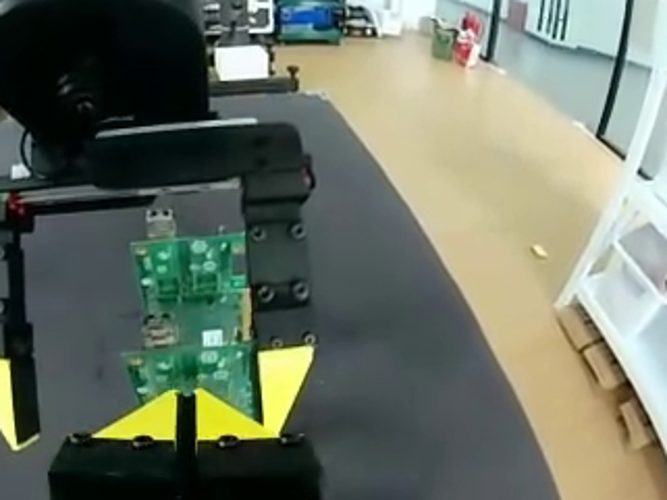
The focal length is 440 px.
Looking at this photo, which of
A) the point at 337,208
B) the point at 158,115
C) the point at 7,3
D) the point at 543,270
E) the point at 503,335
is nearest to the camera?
the point at 7,3

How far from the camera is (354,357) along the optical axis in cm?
36.3

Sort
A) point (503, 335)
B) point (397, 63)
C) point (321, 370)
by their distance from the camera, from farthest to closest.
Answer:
1. point (397, 63)
2. point (503, 335)
3. point (321, 370)

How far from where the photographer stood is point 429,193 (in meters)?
1.952

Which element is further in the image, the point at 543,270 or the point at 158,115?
the point at 543,270

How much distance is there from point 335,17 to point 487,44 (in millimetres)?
1571

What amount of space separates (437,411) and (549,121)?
10.453 feet

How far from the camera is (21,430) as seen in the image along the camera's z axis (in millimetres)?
122

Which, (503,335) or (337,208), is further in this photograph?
(503,335)

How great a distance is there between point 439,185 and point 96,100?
2025 millimetres

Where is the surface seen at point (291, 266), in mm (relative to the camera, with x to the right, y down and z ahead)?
(-14, 6, 149)

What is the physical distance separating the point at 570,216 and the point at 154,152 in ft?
7.384

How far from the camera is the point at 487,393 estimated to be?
13.78 inches

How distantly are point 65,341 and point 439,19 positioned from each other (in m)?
4.354

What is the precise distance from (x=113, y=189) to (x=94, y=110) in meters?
0.048

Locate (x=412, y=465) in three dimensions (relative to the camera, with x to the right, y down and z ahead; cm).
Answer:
(6.7, 15.6, 29.4)

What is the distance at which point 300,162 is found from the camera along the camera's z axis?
14.9 centimetres

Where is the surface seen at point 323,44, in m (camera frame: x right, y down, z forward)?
(-0.007, -1.796, 3.595)

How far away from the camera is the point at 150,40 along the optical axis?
3.65 inches

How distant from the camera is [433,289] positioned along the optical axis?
0.436 meters

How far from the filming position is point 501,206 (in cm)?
195.6

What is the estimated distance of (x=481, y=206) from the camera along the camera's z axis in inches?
76.24

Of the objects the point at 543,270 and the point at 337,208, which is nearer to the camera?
the point at 337,208
